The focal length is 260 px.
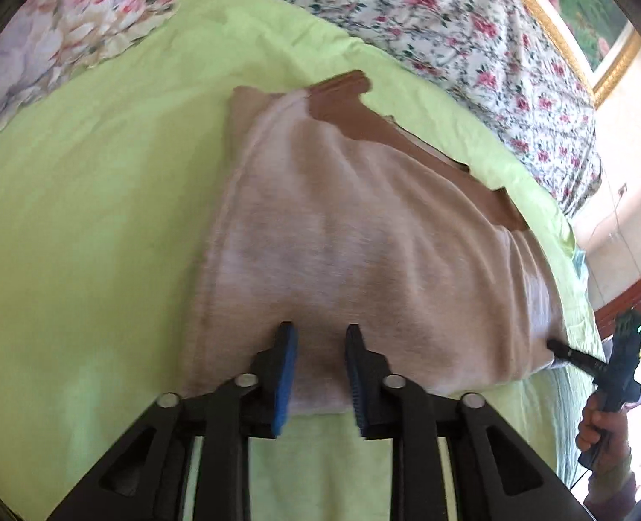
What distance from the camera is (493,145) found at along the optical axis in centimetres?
39.3

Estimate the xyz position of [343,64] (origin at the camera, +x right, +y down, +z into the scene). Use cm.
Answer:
(3.1, -26.6, 28.5)

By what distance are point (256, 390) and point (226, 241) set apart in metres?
0.068

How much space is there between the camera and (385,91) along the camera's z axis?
12.09 inches

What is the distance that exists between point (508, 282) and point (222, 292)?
9.06 inches

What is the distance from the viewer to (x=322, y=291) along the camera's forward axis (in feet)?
0.400

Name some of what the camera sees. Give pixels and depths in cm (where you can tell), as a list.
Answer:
- brown band (359, 117)
- small beige garment (347, 241): 13.3 cm
- floral quilt (475, 41)
- green sheet (91, 233)

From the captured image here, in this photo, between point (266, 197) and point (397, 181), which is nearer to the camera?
point (266, 197)

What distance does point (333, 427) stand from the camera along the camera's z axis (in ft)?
0.351

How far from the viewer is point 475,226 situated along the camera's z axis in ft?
0.660

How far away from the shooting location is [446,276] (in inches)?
6.31

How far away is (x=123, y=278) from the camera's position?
0.325 feet

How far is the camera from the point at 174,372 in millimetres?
93

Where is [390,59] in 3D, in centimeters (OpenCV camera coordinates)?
(10.6, -30.3, 30.3)

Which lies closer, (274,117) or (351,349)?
(351,349)

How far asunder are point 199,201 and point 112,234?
0.054 metres

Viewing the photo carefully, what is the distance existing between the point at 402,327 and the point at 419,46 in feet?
1.303

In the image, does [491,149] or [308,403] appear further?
[491,149]
